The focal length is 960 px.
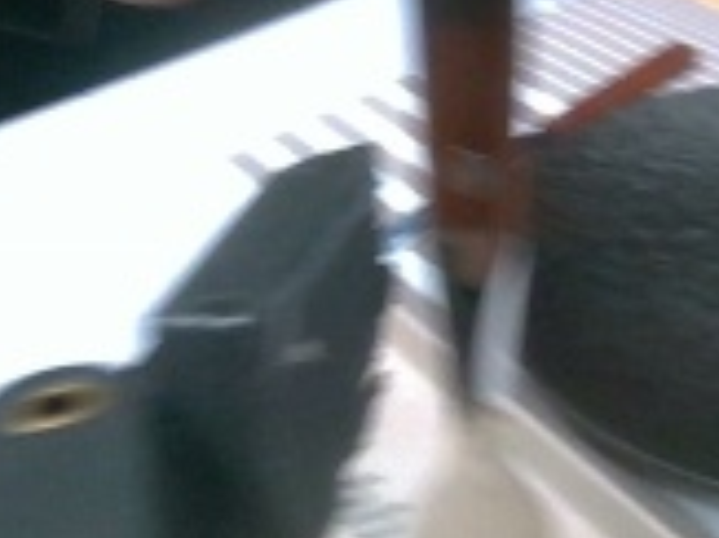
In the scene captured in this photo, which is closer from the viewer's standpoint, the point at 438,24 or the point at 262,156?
the point at 438,24

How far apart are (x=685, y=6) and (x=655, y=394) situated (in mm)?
304

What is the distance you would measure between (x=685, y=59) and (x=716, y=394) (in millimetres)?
213

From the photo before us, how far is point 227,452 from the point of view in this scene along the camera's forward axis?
0.247 feet

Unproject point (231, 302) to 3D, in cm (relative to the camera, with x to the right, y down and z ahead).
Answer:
(-0.9, 0.2, 7.3)

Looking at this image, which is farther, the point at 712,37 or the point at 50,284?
the point at 712,37

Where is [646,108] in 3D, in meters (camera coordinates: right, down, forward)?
(0.119, -0.067, 0.383)

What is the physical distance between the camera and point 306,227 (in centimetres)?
8.5

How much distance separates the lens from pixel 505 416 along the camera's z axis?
289 millimetres

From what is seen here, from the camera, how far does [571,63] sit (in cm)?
46.3

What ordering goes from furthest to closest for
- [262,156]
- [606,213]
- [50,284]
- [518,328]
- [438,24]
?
[262,156] → [50,284] → [606,213] → [518,328] → [438,24]

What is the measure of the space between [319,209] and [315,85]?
0.41 meters

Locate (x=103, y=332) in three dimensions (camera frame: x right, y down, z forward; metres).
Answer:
(-0.088, 0.021, 0.368)

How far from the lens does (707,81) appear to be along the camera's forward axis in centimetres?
42.9

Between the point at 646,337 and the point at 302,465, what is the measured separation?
0.24m

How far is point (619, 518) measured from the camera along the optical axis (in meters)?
0.26

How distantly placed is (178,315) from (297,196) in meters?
0.02

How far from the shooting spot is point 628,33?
47.9cm

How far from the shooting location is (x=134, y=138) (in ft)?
1.54

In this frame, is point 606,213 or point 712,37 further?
point 712,37

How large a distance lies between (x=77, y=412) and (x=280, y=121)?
400mm

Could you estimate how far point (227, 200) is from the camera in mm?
419

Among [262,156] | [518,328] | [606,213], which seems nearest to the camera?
[518,328]
